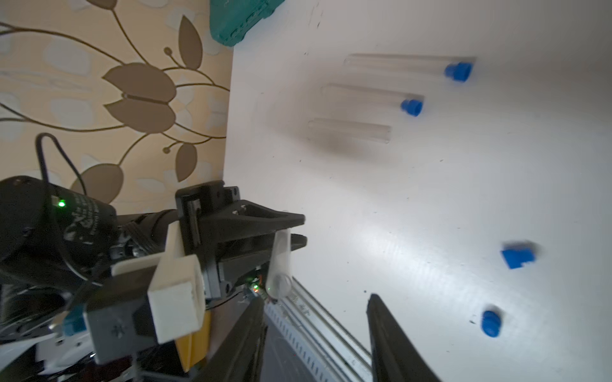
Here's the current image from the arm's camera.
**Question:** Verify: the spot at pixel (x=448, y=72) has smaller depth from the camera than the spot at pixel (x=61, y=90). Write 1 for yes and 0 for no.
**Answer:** 1

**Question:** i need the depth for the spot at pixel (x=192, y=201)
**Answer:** 191 millimeters

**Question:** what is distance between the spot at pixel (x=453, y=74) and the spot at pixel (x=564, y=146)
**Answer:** 107 millimeters

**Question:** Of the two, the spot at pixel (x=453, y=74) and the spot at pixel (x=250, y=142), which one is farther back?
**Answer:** the spot at pixel (x=250, y=142)

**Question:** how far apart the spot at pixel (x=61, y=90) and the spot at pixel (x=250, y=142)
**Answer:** 377 millimeters

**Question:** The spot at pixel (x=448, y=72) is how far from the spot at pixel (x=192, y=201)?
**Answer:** 280 millimeters

